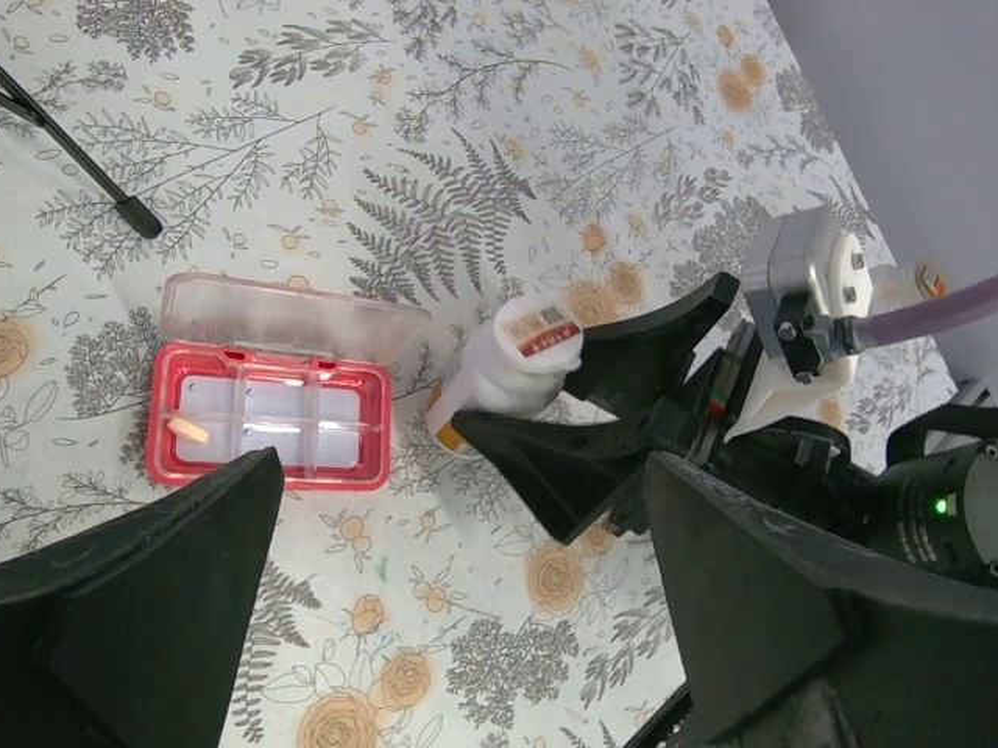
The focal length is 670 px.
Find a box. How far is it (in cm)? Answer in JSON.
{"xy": [270, 374], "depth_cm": 33.6}
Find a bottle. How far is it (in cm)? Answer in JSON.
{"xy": [506, 374], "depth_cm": 29.0}
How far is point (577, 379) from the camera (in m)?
0.34
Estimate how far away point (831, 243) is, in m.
0.21
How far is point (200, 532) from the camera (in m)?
0.11
